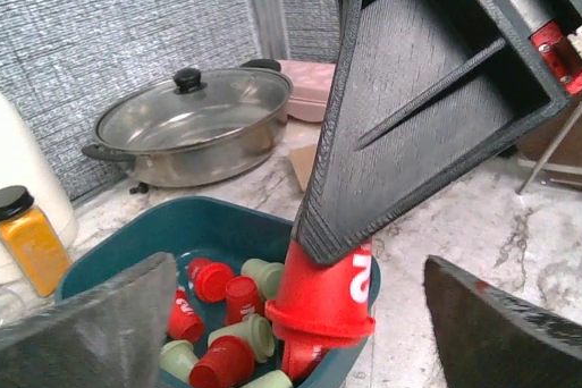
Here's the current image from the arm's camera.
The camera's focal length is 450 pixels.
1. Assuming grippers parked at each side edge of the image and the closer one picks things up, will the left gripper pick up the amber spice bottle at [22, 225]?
Yes
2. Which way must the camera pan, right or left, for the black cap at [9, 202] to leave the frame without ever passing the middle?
Right
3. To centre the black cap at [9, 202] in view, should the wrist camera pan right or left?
Left
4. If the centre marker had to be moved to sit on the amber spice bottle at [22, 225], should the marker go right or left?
Left
